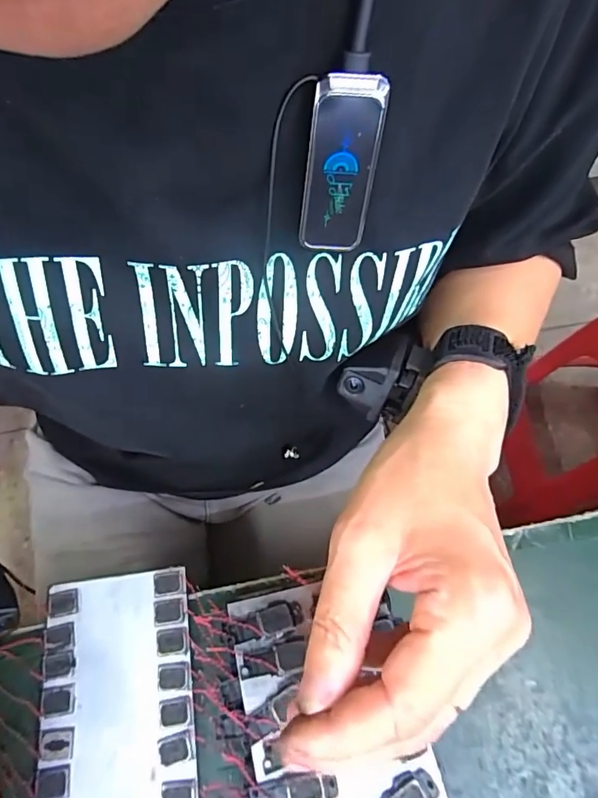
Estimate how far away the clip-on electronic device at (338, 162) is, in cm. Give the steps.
Endpoints: (355, 72), (329, 251)
Actual size ~ 7.1 cm
Size in pixels = sqrt((355 - 329)**2 + (251 - 72)**2) = 181 px
Focal length ~ 490 px
Distance = focal length * actual size / size in pixels = 490 * 7.1 / 181 = 19.2 cm
